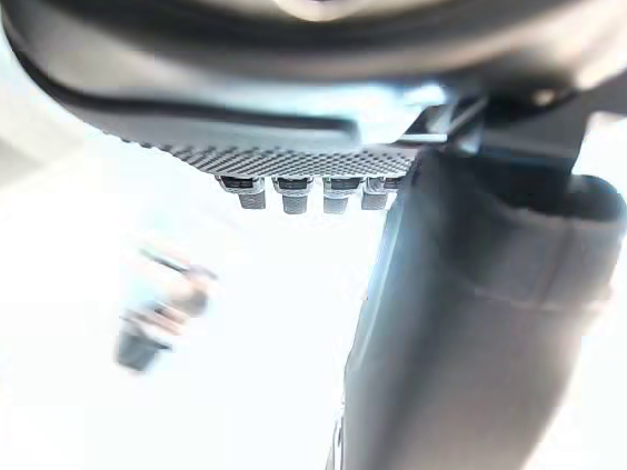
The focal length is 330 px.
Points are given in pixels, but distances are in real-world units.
Next, the distance between point (436, 157) and point (309, 183). Reply in plain English.

I get 7.0 cm.

If I'm looking through this camera, how far away is point (190, 9)? Reply in plain English.

I'd estimate 4.2 cm.

Tell me how far into the scene point (613, 103) sits, measured from the camera. Reply in plain English.

Around 4.5 cm.

Distance, point (613, 103) to point (574, 333)? Reply in plain English.

The distance is about 3.2 cm.

Compare the depth of point (355, 438) and point (100, 69); which is closer to the camera? Reply in plain English.

Point (100, 69) is nearer the lens.

I wonder if point (574, 333) is further away from the camera than point (309, 183).

No

Guess how far point (436, 157) is from the lens. Reply in plain English.

Point (436, 157) sits about 5.3 cm away.

